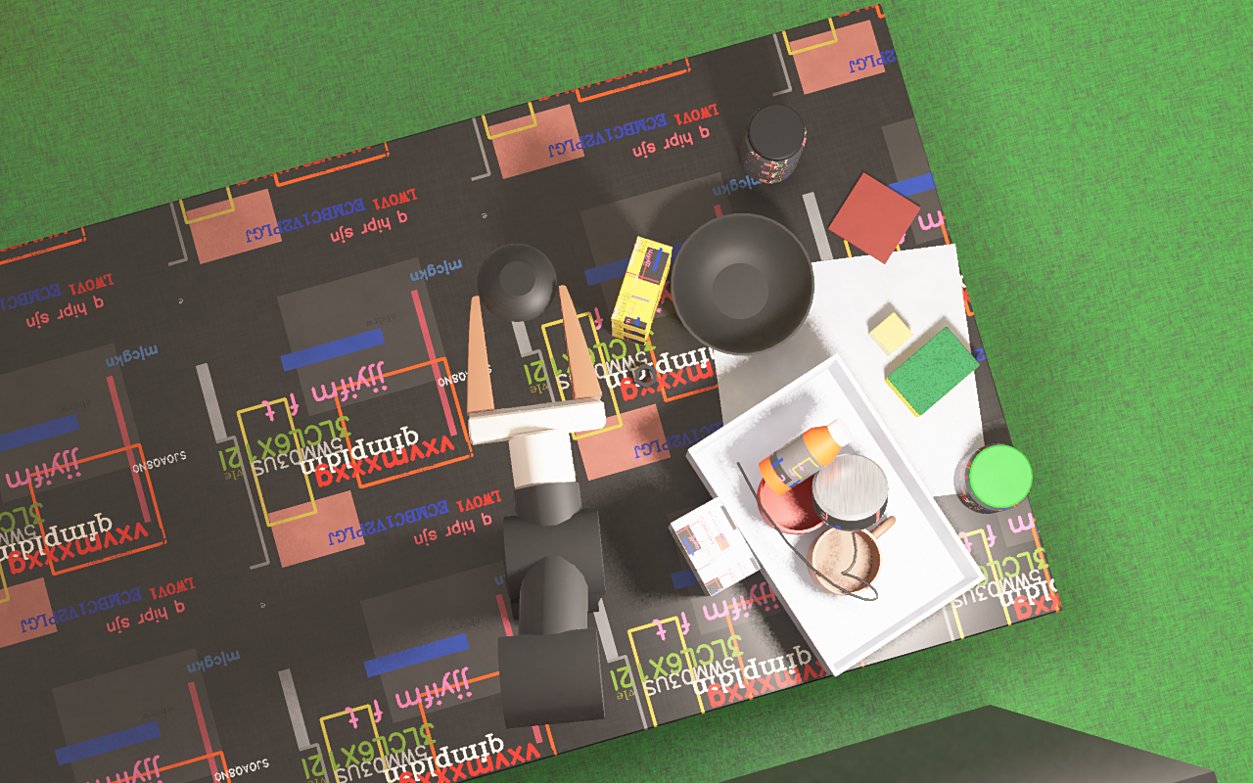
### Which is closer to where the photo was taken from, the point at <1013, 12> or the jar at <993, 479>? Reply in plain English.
the jar at <993, 479>

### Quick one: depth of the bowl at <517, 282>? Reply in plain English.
Somewhere near 7.9 feet.

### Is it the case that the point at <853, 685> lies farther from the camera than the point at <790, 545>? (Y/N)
Y

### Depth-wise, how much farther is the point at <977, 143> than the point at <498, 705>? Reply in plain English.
Around 3.2 feet deeper.

